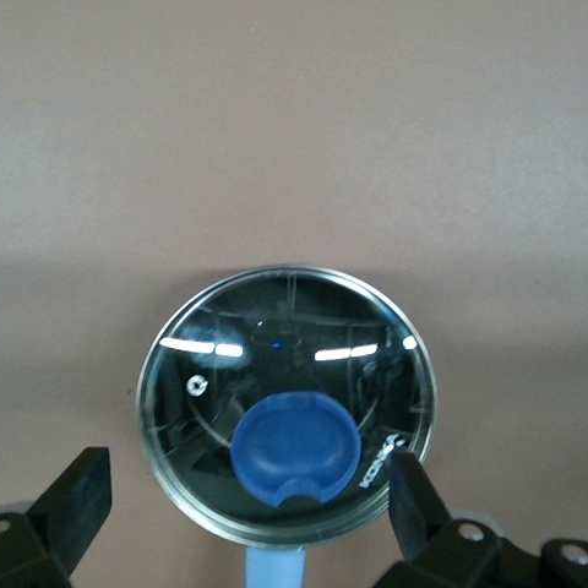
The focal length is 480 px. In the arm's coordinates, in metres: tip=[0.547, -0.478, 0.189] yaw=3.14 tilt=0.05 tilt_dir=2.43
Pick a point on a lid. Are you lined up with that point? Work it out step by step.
Lid: at (297, 354)
Going straight down, the gripper lands at: (254, 418)
Offset right in the picture ≈ 0.023 m
Offset up in the picture ≈ 0.018 m
Picture right, in the arm's axes = (cos(yaw), sin(yaw)) = (cos(3.14), sin(3.14)) = (-1.000, 0.002)
Picture up, in the arm's axes = (-sin(yaw), cos(yaw)) = (-0.002, -1.000)
Move = offset right × picture right + offset up × picture up = 0.023 × (-1.000, 0.002) + 0.018 × (-0.002, -1.000) = (-0.023, -0.018) m
Goal = tip + move = (0.547, -0.478) + (-0.023, -0.018) = (0.524, -0.496) m
Length of the move = √((-0.023)² + (-0.018)²) = 0.029 m
Lined up (within 0.02 m)? 0.029 ≥ 0.02, so no
